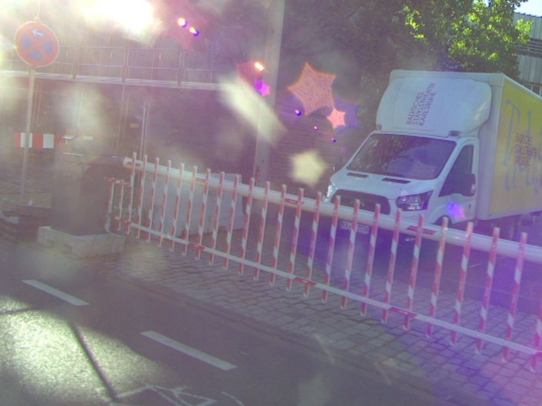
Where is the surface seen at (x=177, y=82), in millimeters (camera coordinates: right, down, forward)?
(-2990, -3863, 18500)

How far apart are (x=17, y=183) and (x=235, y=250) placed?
876cm

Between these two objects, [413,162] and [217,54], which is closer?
[413,162]

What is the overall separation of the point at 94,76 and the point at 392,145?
1442 cm

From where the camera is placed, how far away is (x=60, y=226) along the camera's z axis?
7.72 m

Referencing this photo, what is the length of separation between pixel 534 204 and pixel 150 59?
1371cm

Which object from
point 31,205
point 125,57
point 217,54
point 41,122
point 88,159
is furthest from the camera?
point 41,122

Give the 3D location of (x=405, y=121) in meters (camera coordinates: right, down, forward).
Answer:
(2.34, -1.37, 9.09)

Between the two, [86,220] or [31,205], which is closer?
[86,220]

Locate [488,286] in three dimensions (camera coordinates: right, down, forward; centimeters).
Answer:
(311, 116, 735)

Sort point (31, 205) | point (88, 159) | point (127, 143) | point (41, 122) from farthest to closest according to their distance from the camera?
point (41, 122), point (127, 143), point (31, 205), point (88, 159)

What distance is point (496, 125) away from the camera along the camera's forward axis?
8.84 meters

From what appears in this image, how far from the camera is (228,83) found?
17.3 meters

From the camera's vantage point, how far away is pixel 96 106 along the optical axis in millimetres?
21124

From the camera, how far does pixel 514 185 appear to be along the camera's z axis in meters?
10.0

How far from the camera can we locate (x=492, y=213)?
9254mm

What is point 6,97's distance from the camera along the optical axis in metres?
24.3

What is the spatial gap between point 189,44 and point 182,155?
11.2ft

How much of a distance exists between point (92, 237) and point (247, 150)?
259 inches

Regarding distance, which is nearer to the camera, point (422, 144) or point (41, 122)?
point (422, 144)

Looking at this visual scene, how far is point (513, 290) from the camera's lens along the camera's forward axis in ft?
23.5

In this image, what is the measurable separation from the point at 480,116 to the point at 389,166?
7.05 feet

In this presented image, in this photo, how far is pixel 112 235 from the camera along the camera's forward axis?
24.8 feet
